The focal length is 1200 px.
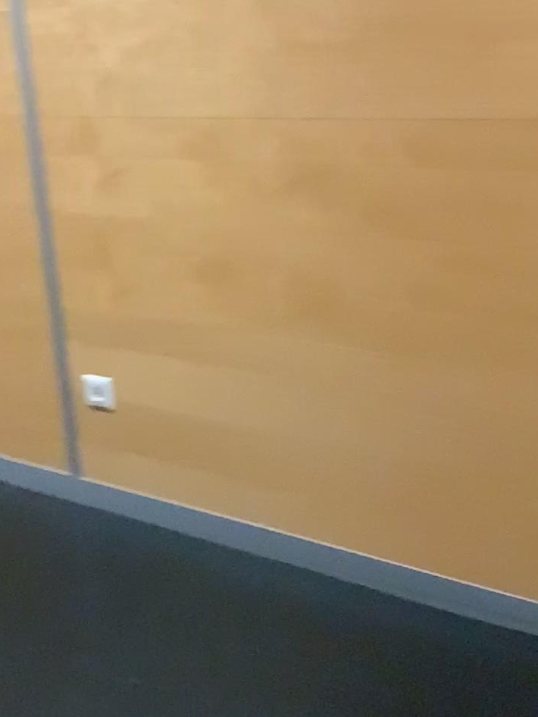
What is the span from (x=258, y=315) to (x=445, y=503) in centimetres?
57

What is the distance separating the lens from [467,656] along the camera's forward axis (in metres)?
2.49

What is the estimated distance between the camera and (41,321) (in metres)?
3.10

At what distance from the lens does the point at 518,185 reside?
2277 millimetres

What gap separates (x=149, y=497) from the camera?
3.10 metres

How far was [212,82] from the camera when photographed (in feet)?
8.45

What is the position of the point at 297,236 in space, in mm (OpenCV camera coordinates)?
(60, -263, 2587)

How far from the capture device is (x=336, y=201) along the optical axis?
2.50m

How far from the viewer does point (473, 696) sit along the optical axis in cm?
237

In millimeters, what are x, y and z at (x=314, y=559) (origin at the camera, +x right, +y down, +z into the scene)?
(103, 466, 2837)

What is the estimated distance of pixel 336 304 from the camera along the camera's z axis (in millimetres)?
2588

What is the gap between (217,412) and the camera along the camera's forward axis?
2876 mm

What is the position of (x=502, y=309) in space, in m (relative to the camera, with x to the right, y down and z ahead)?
(0.45, -0.10, 2.39)
